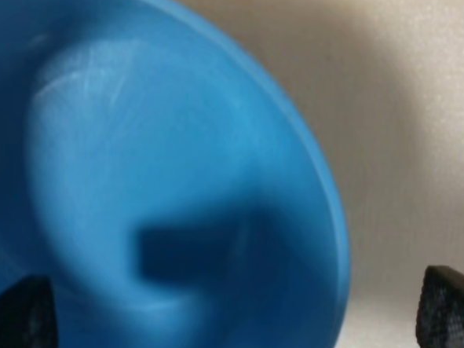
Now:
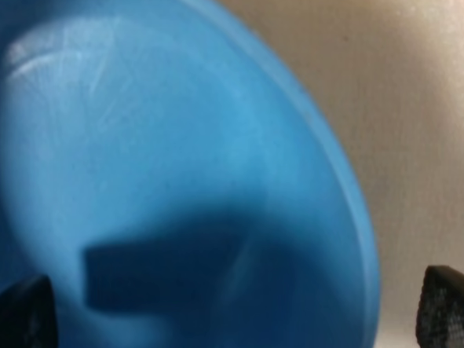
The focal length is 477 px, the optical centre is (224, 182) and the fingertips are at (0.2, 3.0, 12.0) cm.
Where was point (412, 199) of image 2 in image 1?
[389, 197]
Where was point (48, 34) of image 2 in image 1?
[76, 54]
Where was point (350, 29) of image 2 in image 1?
[332, 50]
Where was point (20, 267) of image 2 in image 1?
[45, 258]
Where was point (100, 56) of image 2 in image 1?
[119, 72]
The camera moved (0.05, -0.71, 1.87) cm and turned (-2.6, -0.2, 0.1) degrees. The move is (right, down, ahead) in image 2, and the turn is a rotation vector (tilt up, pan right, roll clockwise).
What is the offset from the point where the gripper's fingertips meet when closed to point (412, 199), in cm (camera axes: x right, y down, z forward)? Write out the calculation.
Same point in image 1: (389, 197)
Lens distortion: small
Corrected for the turn = (389, 197) rotated by (2.6, 0.2, -0.1) degrees = (391, 175)
Disparity in y = 175 - 199 = -24 px
Pixels from centre = 175 - 182 = -7 px
Depth = (focal length * move down - pixels from centre * move ahead) / disparity = (477 * (-0.71) - (-7) * 1.87) / (-24) = (-338.67 - (-13.09)) / (-24) = -325.58 / (-24) = 13.6 cm
Right of the camera = (x - centre x) * depth / focal length = (412 - 224) * 13.6 / 477 = 5.4 cm
Down from the camera = (y - centre y) * depth / focal length = (199 - 182) * 13.6 / 477 = 0.5 cm
From the fingertips = (right, down, depth) - fingertips = (5.4, 0.5, 13.6) - (0.2, 3.0, 12.0) = (5.2, -2.5, 1.6) cm
Between the fingers? no
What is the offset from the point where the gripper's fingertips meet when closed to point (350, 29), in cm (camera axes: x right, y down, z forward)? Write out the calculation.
Same point in image 1: (332, 50)
Lens distortion: small
Corrected for the turn = (332, 50) rotated by (2.6, 0.2, -0.1) degrees = (335, 26)
Disparity in x = 335 - 350 = -15 px
Pixels from centre = 335 - 224 = 111 px
Depth = (focal length * move right - pixels from centre * move ahead) / disparity = (477 * 0.05 - 111 * 1.87) / (-15) = (23.85 - 207.57) / (-15) = -183.72 / (-15) = 12.2 cm
Right of the camera = (x - centre x) * depth / focal length = (350 - 224) * 12.2 / 477 = 3.2 cm
Down from the camera = (y - centre y) * depth / focal length = (29 - 182) * 12.2 / 477 = -3.9 cm
From the fingertips = (right, down, depth) - fingertips = (3.2, -3.9, 12.2) - (0.2, 3.0, 12.0) = (3.0, -6.9, 0.2) cm
Between the fingers? no
